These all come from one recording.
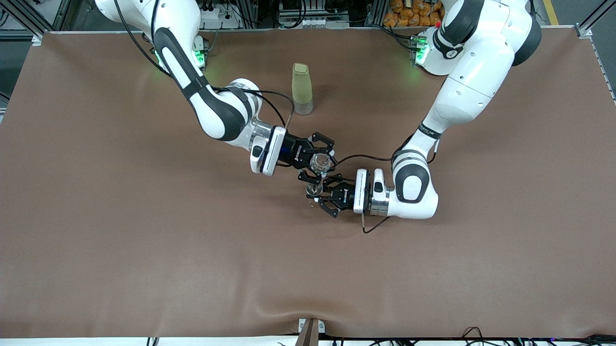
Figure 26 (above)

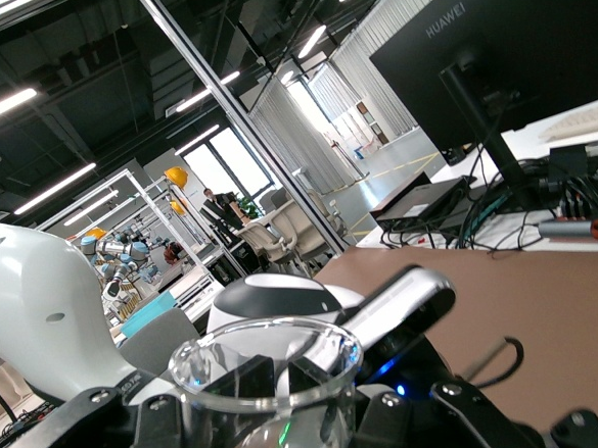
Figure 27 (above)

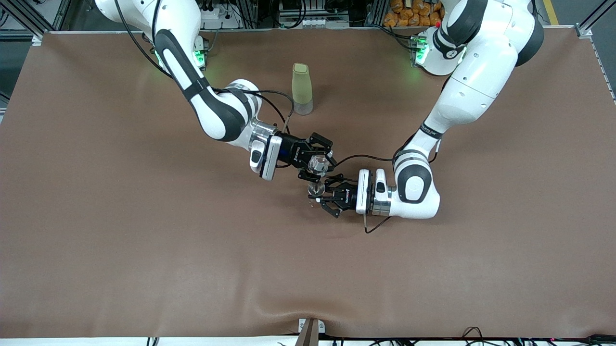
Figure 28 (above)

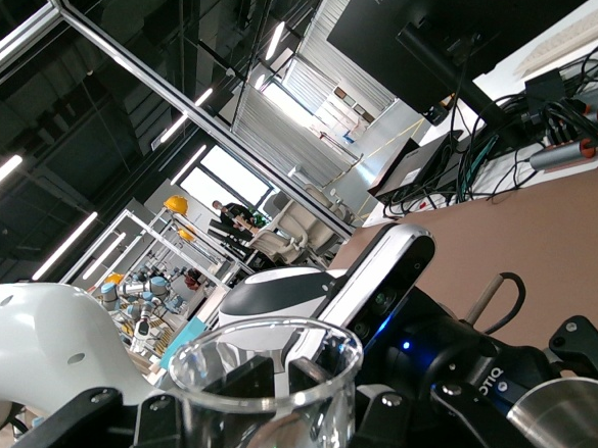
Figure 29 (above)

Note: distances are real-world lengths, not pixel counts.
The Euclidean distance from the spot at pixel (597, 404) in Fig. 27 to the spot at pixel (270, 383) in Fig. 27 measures 0.394 meters.
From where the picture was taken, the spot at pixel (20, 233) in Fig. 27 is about 0.369 meters away.
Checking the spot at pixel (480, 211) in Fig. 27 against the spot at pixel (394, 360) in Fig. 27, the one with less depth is the spot at pixel (394, 360) in Fig. 27.
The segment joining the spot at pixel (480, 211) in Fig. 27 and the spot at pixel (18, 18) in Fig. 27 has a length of 1.332 meters.
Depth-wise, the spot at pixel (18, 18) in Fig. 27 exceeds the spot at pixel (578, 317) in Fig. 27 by 0.649 meters.
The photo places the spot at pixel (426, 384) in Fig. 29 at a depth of 0.185 meters.
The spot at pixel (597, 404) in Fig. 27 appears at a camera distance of 0.370 meters.
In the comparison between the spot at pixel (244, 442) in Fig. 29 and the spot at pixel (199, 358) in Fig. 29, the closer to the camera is the spot at pixel (244, 442) in Fig. 29.
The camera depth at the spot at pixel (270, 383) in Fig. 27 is 0.138 meters.
